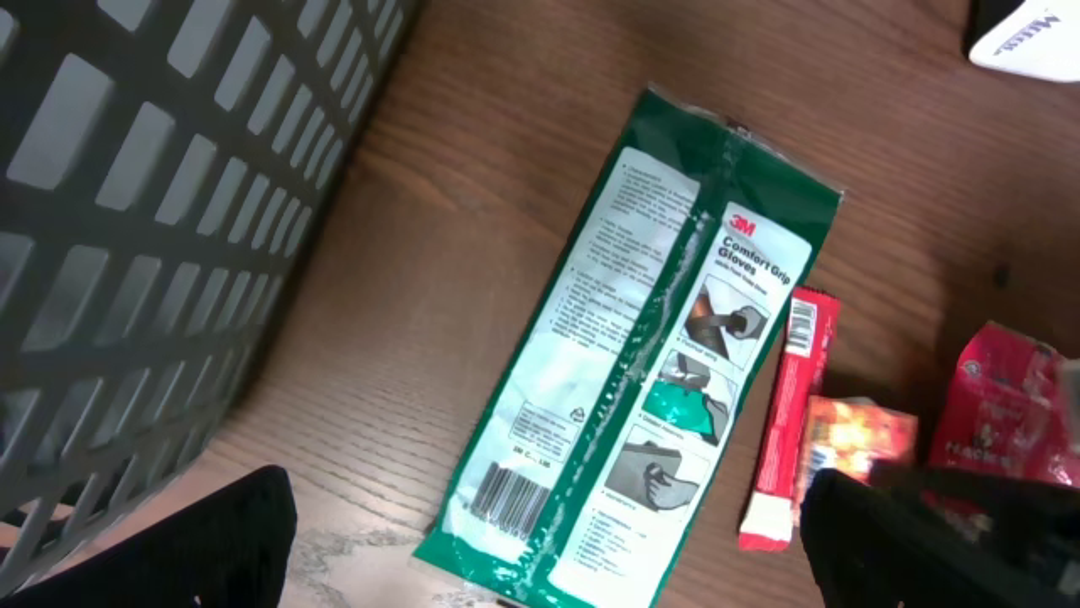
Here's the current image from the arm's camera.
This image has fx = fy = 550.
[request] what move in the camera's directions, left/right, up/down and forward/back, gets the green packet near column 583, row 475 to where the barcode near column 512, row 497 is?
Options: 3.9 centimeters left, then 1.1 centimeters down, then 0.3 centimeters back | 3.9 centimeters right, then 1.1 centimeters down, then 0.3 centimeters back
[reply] 3.9 centimeters left, then 1.1 centimeters down, then 0.3 centimeters back
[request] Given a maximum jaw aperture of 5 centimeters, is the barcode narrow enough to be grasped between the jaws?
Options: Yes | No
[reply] Yes
